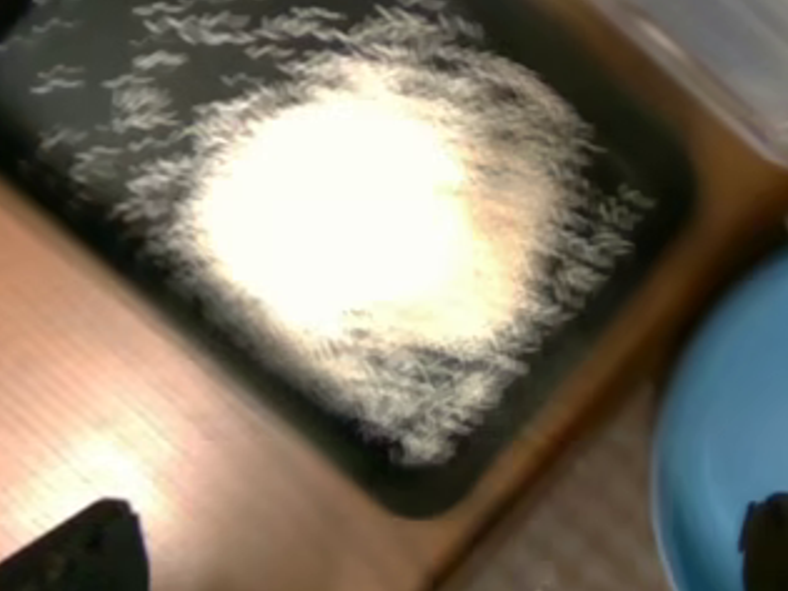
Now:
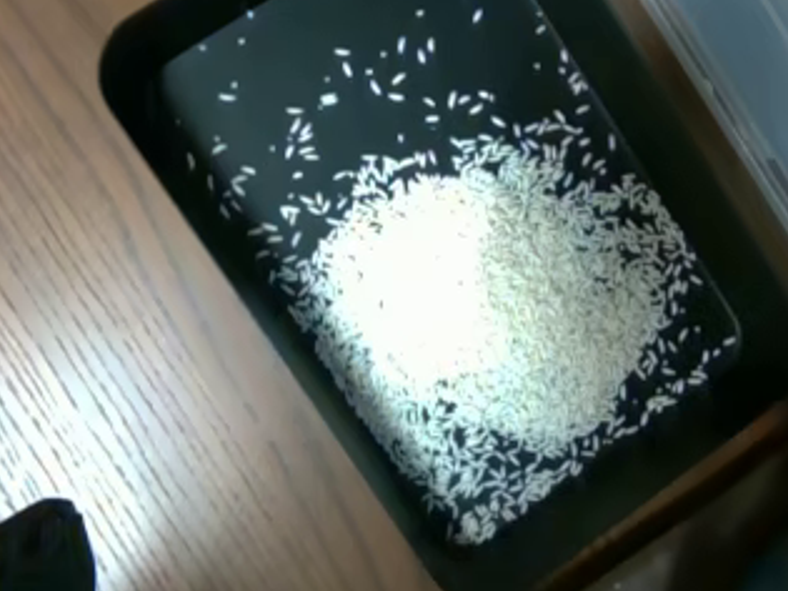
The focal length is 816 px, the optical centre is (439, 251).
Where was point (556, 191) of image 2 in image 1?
[410, 89]
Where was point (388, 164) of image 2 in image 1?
[223, 109]
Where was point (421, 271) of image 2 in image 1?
[292, 208]
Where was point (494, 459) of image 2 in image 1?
[420, 374]
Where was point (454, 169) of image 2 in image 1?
[293, 96]
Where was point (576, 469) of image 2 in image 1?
[512, 365]
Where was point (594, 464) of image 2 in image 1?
[522, 353]
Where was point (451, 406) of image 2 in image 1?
[362, 333]
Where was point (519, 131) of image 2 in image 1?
[352, 39]
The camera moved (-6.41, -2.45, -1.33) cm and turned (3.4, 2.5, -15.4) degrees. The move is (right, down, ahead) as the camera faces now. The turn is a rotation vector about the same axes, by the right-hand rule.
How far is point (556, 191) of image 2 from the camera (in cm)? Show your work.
In image 1: (410, 89)
Lens distortion: small
Without the rotation = (410, 89) rotated by (-3.4, -2.5, 15.4) degrees = (412, 131)
Disparity in x = 412 − 556 = -144 px
Pixels from centre = 412 − 439 = -27 px
Depth = (focal length × move right − pixels from centre × move ahead) ÷ disparity = (816 × (-6.41) − (-27) × (-1.33)) ÷ (-144) = (-5230.56 − 35.91) ÷ (-144) = -5266.47 ÷ (-144) = 36.6 cm
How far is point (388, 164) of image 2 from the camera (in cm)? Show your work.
In image 1: (223, 109)
Lens distortion: small
Without the rotation = (223, 109) rotated by (-3.4, -2.5, 15.4) degrees = (227, 100)
Disparity in x = 227 − 388 = -161 px
Pixels from centre = 227 − 439 = -212 px
Depth = (focal length × move right − pixels from centre × move ahead) ÷ disparity = (816 × (-6.41) − (-212) × (-1.33)) ÷ (-161) = (-5230.56 − 281.96) ÷ (-161) = -5512.52 ÷ (-161) = 34.2 cm
